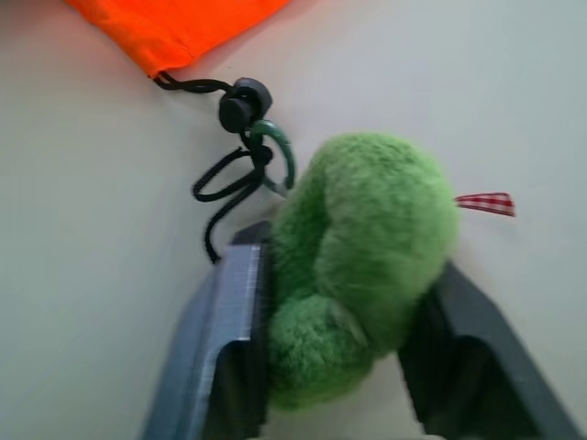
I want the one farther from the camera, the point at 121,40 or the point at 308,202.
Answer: the point at 121,40
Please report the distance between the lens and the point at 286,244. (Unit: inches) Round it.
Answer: ~3 inches
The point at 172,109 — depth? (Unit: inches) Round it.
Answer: ~5 inches
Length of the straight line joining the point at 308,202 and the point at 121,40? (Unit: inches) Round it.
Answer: ~4 inches
